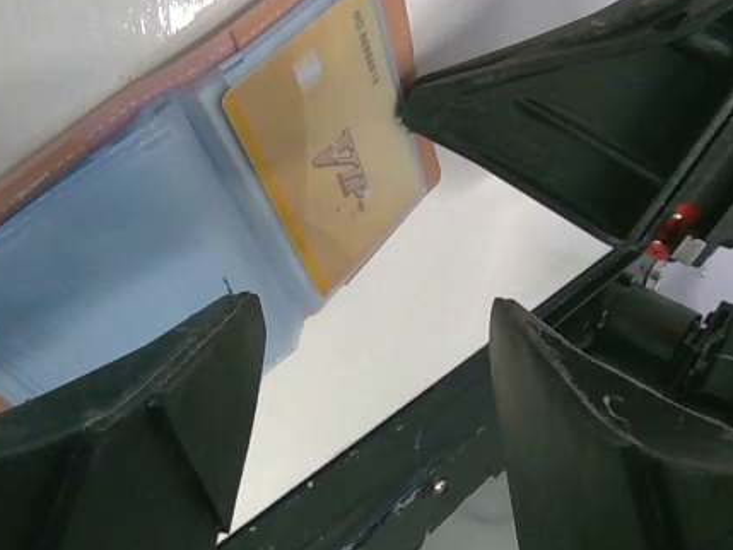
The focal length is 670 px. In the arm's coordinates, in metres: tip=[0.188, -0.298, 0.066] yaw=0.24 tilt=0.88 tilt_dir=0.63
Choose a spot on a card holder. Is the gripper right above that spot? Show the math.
Card holder: at (64, 251)
Going straight down, the gripper lands at: (225, 215)
Error right in the image ≈ -0.042 m
Error up in the image ≈ 0.010 m (measured parallel to the ground, though from here the point appears below the landing spot)
Image right, in the arm's axes = (cos(yaw), sin(yaw)) = (cos(0.24), sin(0.24)) = (0.971, 0.238)
Image up, in the arm's axes = (-sin(yaw), cos(yaw)) = (-0.238, 0.971)
Move = error right · image right + error up · image up = -0.042 · (0.971, 0.238) + 0.010 · (-0.238, 0.971) = (-0.043, 0.000) m
Target = tip + move = (0.188, -0.298) + (-0.043, 0.000) = (0.145, -0.298) m
Distance to move = √((-0.043)² + 0.000²) = 0.043 m
Lined up (within 0.02 m)? 0.043 ≥ 0.02, so no
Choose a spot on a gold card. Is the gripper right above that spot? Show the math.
Gold card: at (322, 142)
Going straight down, the gripper lands at: (225, 215)
Error right in the image ≈ 0.036 m
Error up in the image ≈ 0.009 m
Image right, in the arm's axes = (cos(yaw), sin(yaw)) = (cos(0.24), sin(0.24)) = (0.971, 0.238)
Image up, in the arm's axes = (-sin(yaw), cos(yaw)) = (-0.238, 0.971)
Move = error right · image right + error up · image up = 0.036 · (0.971, 0.238) + 0.009 · (-0.238, 0.971) = (0.033, 0.017) m
Target = tip + move = (0.188, -0.298) + (0.033, 0.017) = (0.221, -0.281) m
Distance to move = √(0.033² + 0.017²) = 0.037 m
Lined up (within 0.02 m)? 0.037 ≥ 0.02, so no
